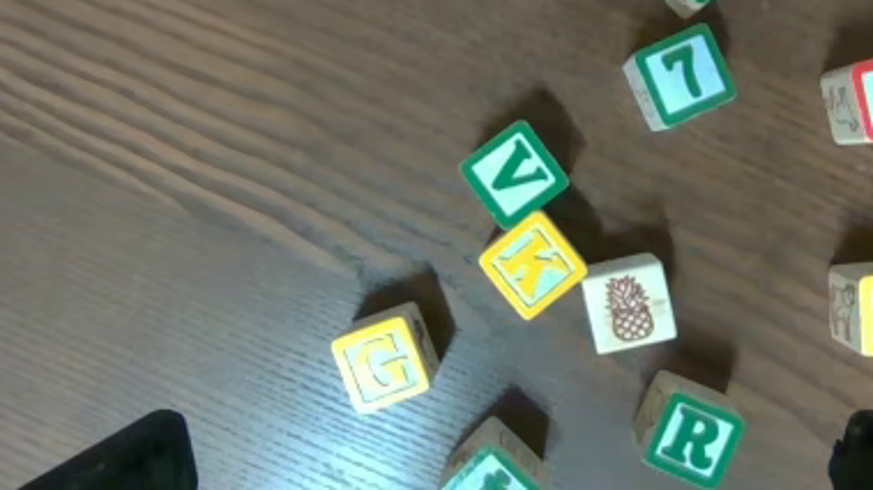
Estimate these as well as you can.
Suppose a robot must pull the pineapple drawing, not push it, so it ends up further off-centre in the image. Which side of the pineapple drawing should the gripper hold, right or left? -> right
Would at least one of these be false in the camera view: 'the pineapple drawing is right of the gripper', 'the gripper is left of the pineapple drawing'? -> no
